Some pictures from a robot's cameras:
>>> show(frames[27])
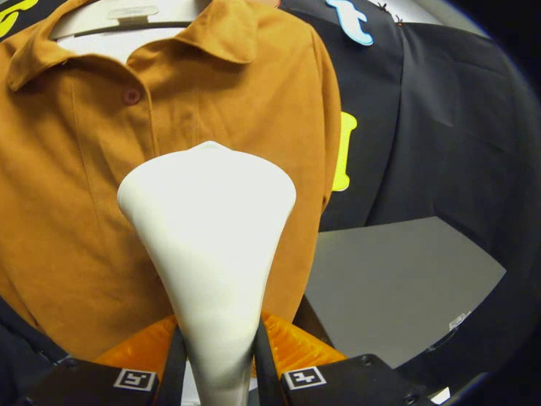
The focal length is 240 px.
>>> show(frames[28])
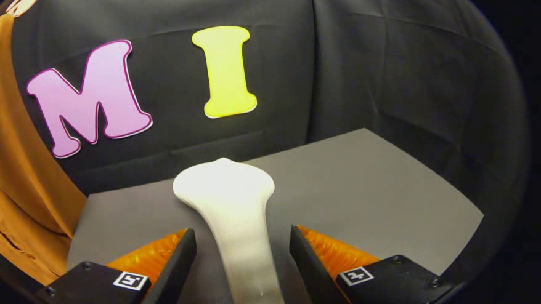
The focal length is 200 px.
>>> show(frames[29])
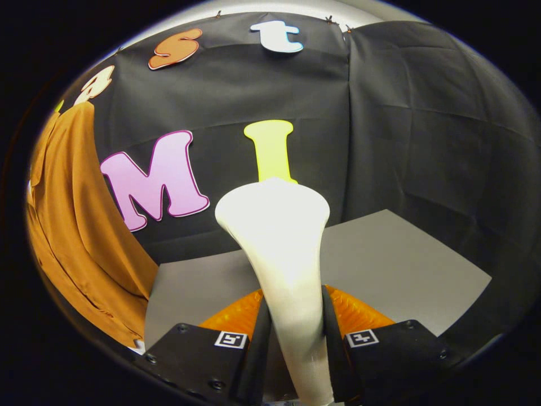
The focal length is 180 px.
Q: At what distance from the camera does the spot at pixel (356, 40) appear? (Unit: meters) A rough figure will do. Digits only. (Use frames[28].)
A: 0.56
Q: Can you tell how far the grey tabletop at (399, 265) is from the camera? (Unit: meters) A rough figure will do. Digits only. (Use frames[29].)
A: 0.21
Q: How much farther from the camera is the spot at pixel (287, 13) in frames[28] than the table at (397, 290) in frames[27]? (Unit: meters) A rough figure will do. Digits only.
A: 0.25
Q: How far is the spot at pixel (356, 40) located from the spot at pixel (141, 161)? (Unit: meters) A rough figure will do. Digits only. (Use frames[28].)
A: 0.86
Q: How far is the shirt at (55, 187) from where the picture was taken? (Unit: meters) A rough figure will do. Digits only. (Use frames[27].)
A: 0.14
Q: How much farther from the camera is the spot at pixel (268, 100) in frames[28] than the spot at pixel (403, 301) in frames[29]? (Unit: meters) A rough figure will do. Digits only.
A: 0.53
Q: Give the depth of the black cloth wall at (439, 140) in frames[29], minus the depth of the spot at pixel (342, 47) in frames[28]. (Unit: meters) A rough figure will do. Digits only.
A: -0.21
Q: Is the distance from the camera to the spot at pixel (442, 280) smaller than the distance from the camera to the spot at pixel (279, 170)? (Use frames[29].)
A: Yep.
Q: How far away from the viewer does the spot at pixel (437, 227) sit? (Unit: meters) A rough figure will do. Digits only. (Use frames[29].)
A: 0.49
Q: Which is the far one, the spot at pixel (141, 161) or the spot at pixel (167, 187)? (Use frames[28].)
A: spot at pixel (141, 161)
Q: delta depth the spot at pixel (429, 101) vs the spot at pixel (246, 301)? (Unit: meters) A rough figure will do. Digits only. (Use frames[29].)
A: 0.24
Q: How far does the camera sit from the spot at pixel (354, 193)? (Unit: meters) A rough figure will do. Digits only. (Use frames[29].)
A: 0.82
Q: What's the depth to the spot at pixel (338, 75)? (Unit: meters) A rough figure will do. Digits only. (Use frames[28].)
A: 0.68
